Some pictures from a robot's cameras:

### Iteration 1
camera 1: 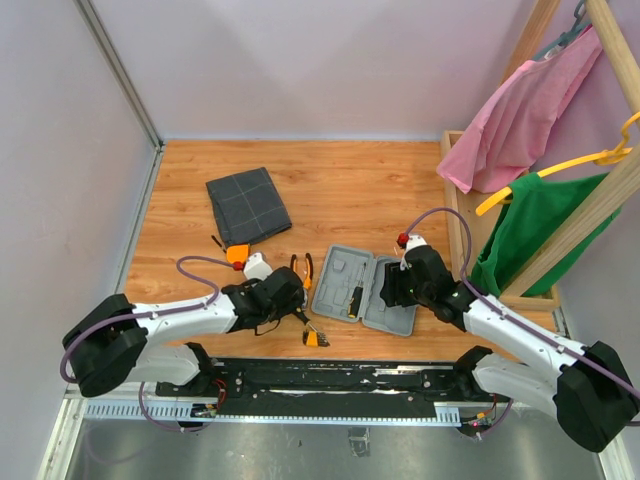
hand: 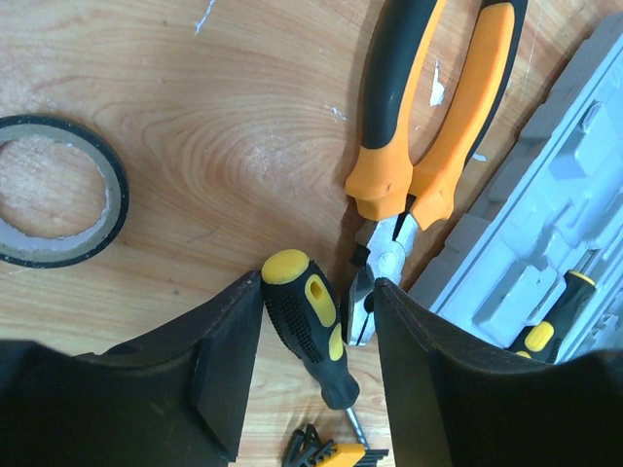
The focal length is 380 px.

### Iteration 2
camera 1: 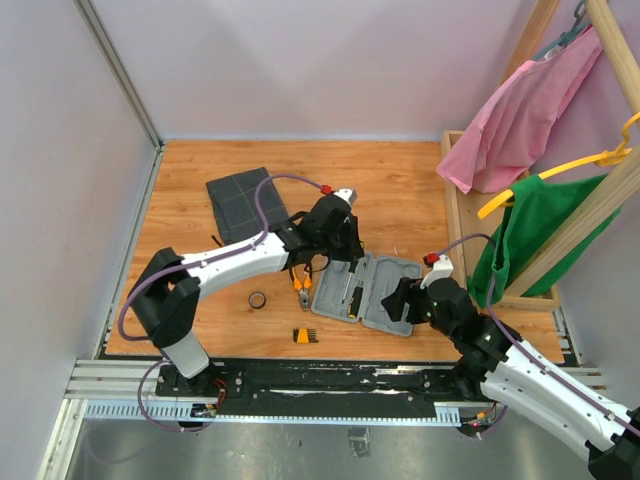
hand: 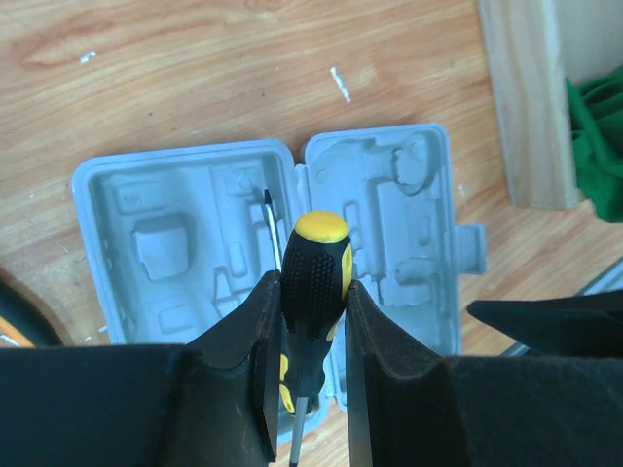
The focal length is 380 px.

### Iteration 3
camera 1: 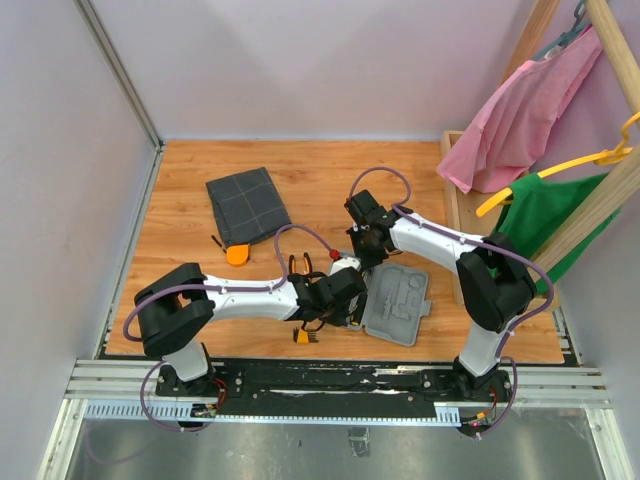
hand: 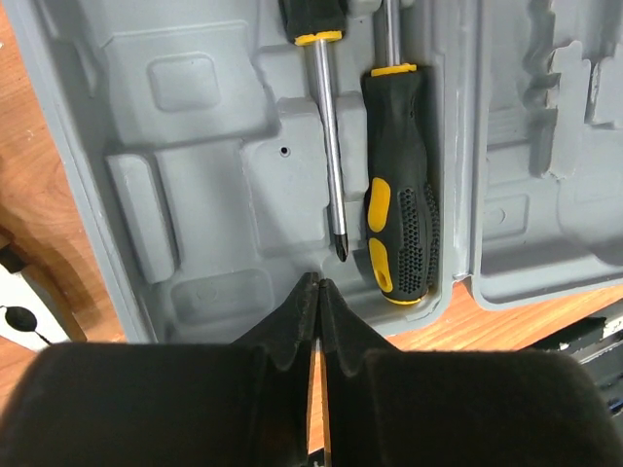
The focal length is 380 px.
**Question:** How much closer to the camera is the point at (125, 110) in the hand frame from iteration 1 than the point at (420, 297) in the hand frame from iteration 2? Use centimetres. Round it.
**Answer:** 19 centimeters

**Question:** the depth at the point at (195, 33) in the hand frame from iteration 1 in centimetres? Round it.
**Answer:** 11 centimeters

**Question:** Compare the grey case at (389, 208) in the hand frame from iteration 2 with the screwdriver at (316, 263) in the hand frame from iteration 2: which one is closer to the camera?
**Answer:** the screwdriver

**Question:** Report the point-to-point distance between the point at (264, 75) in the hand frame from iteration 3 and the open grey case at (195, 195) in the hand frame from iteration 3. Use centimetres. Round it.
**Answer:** 5 centimeters

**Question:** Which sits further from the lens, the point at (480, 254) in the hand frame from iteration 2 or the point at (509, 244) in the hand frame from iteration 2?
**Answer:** the point at (509, 244) in the hand frame from iteration 2

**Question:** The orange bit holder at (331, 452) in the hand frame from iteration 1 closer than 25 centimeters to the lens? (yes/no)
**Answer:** yes

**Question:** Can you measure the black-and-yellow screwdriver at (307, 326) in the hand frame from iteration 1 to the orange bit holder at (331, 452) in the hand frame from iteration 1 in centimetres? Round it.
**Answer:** 8 centimeters

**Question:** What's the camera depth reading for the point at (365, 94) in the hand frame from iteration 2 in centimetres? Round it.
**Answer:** 28 centimeters

